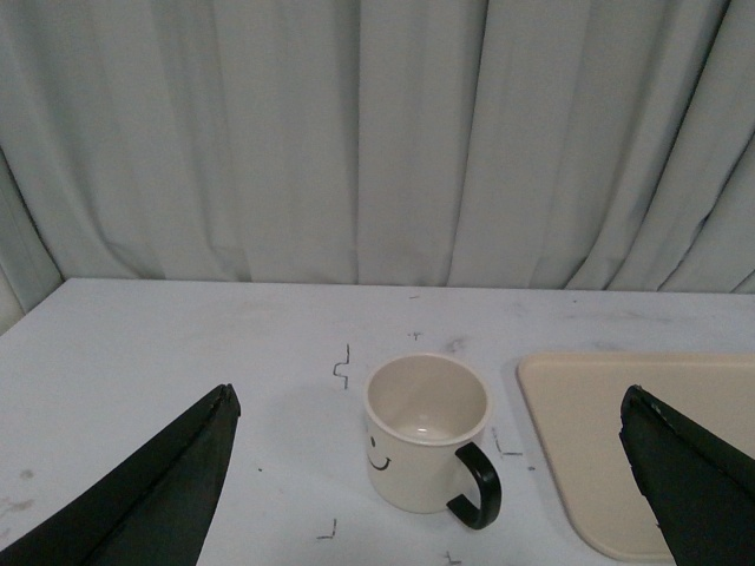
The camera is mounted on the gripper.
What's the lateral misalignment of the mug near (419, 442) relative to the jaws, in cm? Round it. right 2 cm
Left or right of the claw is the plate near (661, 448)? right
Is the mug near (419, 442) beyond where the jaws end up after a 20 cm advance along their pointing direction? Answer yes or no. no
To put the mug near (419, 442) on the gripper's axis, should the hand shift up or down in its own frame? down
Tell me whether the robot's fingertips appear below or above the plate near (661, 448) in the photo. above
